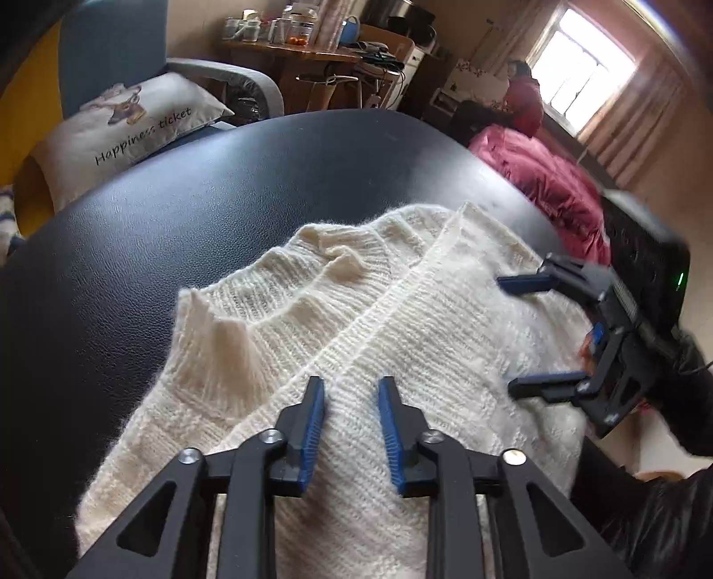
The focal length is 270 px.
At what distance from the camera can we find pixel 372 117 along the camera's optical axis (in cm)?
40.6

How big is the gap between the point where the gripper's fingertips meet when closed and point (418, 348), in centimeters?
3.8

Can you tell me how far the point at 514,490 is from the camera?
0.156ft

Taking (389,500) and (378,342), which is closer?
(389,500)

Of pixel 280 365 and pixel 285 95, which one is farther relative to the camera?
pixel 285 95

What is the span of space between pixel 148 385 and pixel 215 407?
0.054m

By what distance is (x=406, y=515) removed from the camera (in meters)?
0.087

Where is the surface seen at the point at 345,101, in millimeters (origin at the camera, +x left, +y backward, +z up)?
(31, -1276, 1243)

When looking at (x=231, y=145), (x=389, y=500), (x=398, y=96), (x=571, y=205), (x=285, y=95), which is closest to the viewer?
(x=389, y=500)

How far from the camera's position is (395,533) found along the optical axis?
0.082m

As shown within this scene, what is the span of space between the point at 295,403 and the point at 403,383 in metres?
0.051

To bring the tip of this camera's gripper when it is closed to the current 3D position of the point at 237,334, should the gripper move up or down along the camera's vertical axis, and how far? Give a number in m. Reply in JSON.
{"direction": "up", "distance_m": 0.023}

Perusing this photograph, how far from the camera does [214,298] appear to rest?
0.145 meters

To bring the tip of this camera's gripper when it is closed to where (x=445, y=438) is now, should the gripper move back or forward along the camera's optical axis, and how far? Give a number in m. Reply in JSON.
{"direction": "back", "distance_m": 0.059}

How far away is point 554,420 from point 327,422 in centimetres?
17.8

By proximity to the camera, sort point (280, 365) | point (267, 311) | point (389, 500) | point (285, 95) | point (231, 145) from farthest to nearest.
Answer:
point (285, 95) > point (231, 145) > point (267, 311) > point (280, 365) > point (389, 500)

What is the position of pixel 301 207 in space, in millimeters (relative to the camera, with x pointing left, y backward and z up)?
(42, -220, 88)

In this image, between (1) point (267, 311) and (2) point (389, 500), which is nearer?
(2) point (389, 500)

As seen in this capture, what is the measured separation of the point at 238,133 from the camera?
0.258 meters

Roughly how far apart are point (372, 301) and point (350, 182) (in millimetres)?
167

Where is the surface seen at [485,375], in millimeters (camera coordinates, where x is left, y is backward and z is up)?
(-77, -140, -37)

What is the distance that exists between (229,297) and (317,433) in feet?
0.320

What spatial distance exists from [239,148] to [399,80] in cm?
184.3

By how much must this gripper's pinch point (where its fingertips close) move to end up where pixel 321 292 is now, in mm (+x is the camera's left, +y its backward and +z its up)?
(17, -27, 45)

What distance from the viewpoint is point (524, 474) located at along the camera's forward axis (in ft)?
0.171

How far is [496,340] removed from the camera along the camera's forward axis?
6.21 inches

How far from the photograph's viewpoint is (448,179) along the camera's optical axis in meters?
0.350
